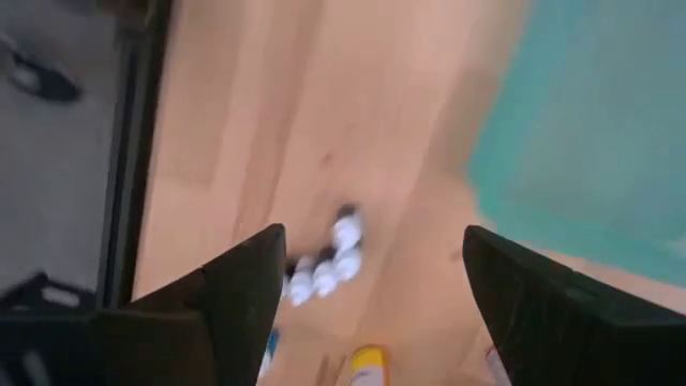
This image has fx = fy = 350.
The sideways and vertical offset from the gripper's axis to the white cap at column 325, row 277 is 21mm left and 78mm down.
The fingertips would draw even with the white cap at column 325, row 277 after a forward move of 102mm.
